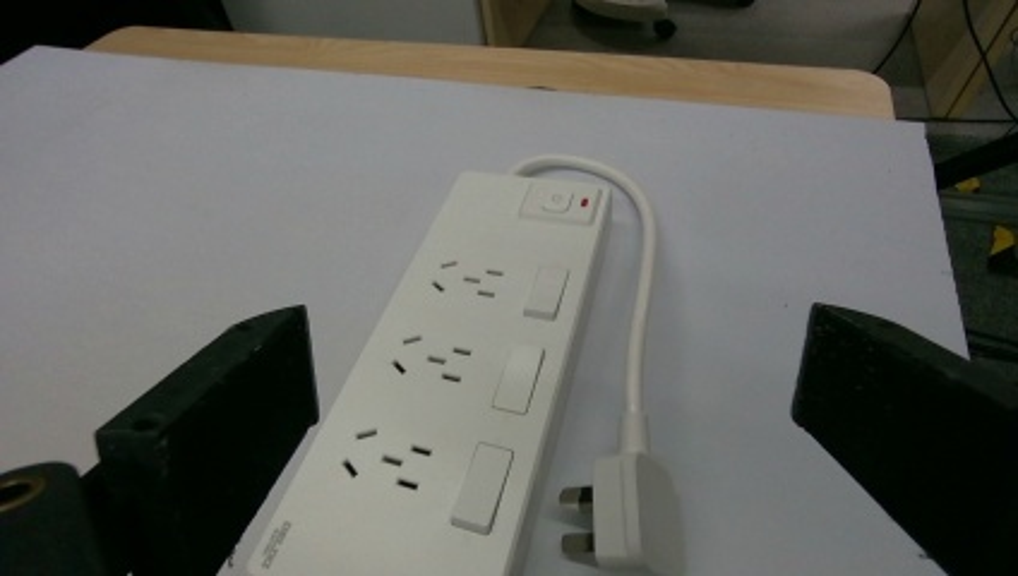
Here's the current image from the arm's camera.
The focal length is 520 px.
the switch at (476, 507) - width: 1.3 centimetres.
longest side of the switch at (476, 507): 2.8 centimetres.
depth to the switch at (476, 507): 17.4 centimetres.
